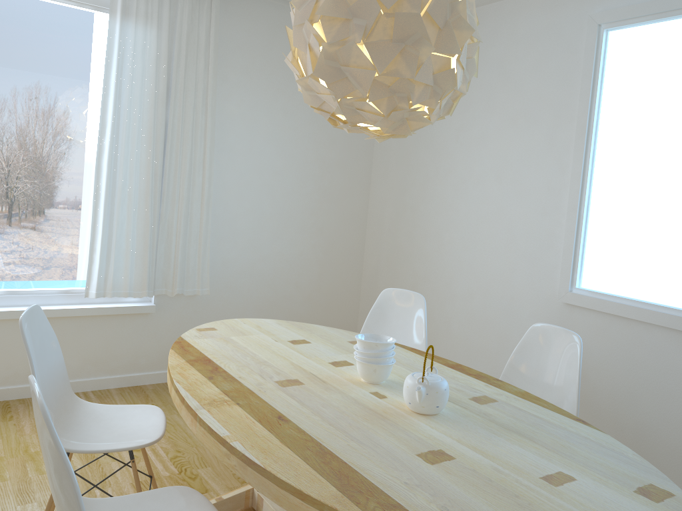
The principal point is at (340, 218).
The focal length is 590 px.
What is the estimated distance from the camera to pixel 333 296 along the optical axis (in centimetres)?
472

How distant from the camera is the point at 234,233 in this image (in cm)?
419

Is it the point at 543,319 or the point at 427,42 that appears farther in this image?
the point at 543,319

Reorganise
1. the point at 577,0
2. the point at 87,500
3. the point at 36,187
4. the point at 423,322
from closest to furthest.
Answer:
the point at 87,500
the point at 423,322
the point at 577,0
the point at 36,187

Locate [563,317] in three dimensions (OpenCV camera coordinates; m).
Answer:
(1.24, 0.55, 3.29)

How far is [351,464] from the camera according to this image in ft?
4.85

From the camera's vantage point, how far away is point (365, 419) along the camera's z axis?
178 centimetres

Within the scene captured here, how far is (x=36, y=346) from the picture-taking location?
82.6 inches

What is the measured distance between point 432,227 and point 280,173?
1.18 m

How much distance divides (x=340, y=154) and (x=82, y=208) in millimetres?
1924

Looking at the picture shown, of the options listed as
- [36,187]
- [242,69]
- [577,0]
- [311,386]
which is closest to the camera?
[311,386]

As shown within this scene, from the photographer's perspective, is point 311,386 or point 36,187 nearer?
point 311,386

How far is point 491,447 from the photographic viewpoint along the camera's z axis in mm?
1656

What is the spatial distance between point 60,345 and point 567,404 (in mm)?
2906

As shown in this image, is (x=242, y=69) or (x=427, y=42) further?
(x=242, y=69)

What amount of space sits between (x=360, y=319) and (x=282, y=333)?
86.6 inches

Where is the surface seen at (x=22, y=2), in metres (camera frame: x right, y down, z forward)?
(-1.84, -1.25, 3.42)

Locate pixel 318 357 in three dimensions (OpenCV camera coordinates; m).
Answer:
(-0.09, 0.56, 2.38)

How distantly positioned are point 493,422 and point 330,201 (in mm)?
2934

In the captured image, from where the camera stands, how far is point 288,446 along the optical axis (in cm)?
155

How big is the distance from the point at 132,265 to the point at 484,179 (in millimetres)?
2308

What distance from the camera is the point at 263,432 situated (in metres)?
1.62

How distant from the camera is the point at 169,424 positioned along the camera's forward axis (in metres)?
3.33
